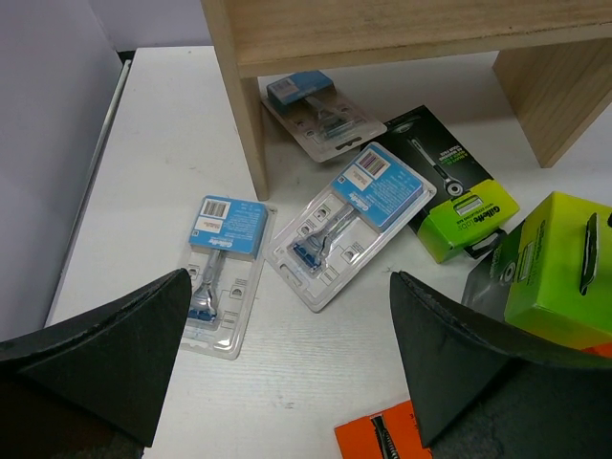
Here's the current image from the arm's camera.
To grasp the black-and-lime Gillette box at (464, 215), the jaws have to slide right.
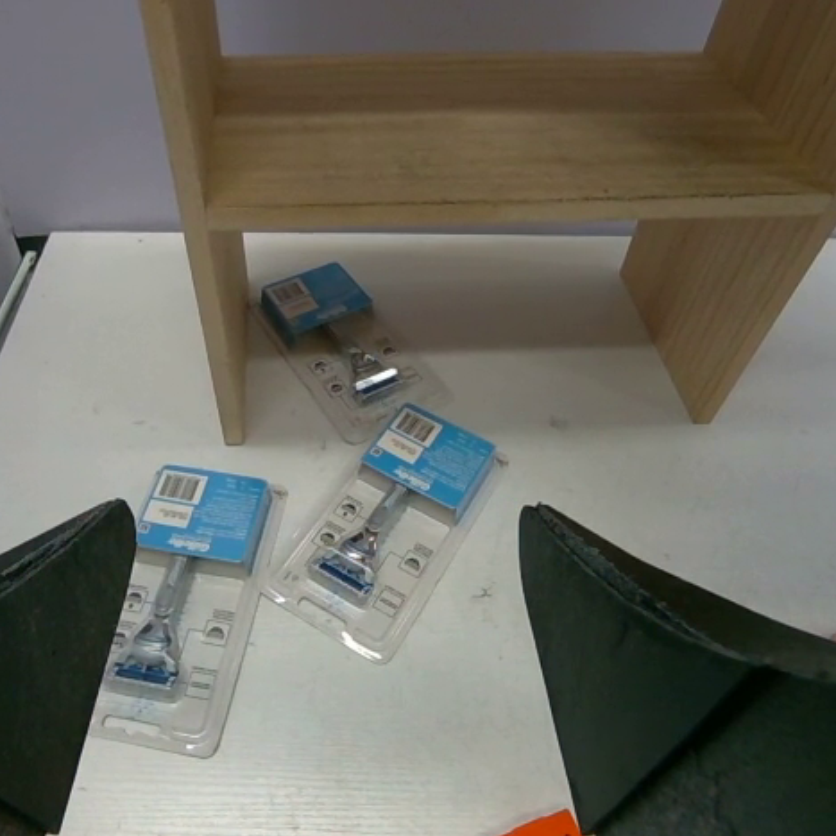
To grasp the orange pack at (541, 829), the jaws have to slide right.
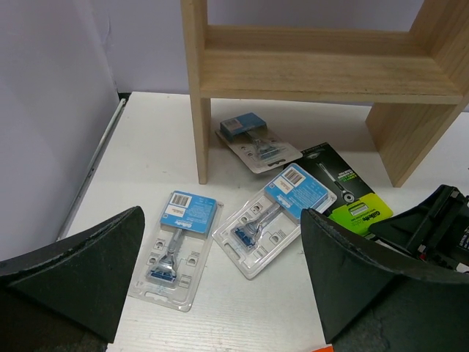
To grasp the black-and-lime Gillette box at (359, 208), the jaws have to slide right.
